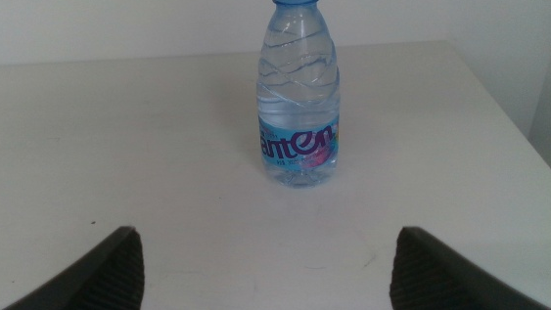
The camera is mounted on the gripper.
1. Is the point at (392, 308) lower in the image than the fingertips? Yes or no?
yes
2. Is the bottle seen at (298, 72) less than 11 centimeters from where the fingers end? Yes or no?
no
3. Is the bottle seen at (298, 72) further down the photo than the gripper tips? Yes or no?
no
